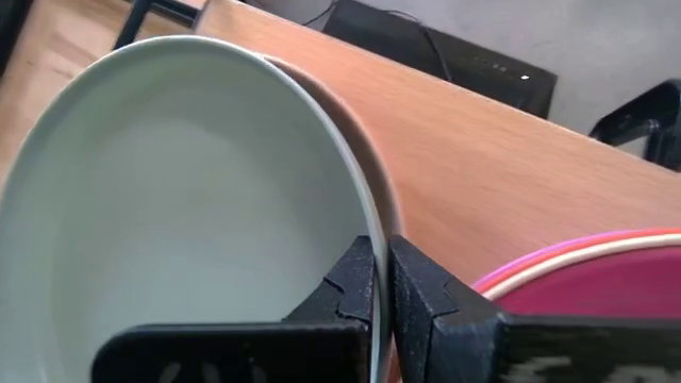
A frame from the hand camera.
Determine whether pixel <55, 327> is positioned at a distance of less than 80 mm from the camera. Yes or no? No
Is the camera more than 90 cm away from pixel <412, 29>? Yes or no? No
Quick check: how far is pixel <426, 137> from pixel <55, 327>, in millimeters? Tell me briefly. The actual distance between pixel <426, 137> and pixel <55, 327> is close to 196 mm.
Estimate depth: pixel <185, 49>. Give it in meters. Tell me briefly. The camera is separated from pixel <185, 49> by 0.14 m.
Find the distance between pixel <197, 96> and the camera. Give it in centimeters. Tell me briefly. Pixel <197, 96> appears at a camera distance of 14 cm.
